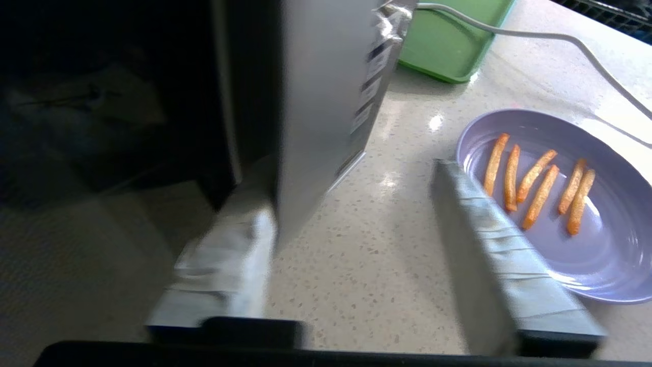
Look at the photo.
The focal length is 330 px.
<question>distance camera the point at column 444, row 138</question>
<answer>0.320 meters.</answer>
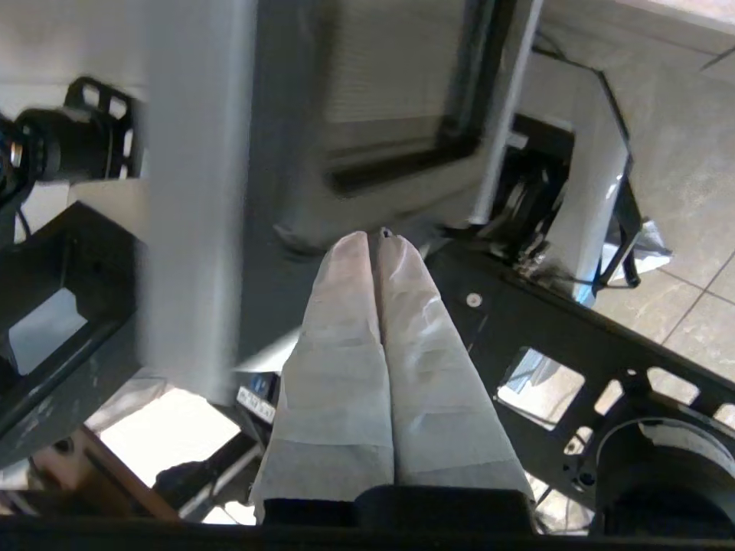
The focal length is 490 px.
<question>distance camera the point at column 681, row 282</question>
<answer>1.013 meters.</answer>
